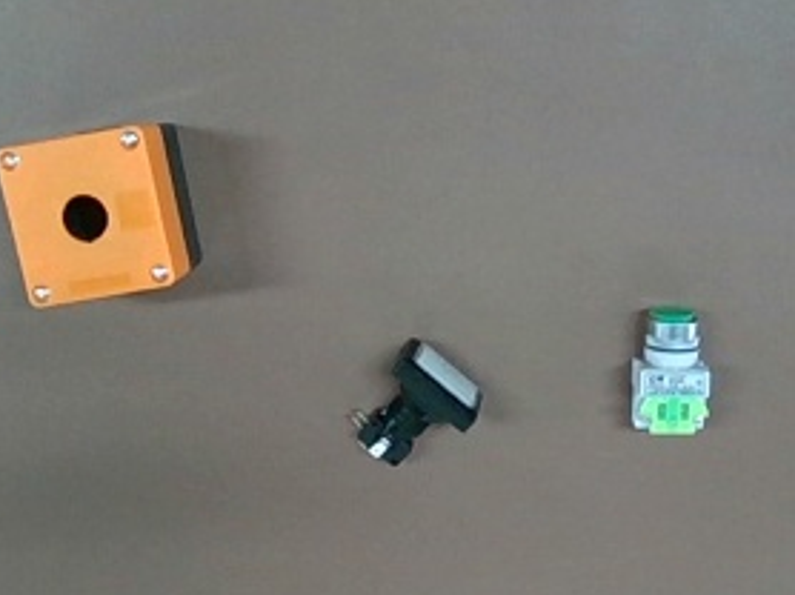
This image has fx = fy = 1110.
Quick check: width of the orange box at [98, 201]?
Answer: about 0.082m
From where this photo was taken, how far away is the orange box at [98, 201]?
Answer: about 0.520m
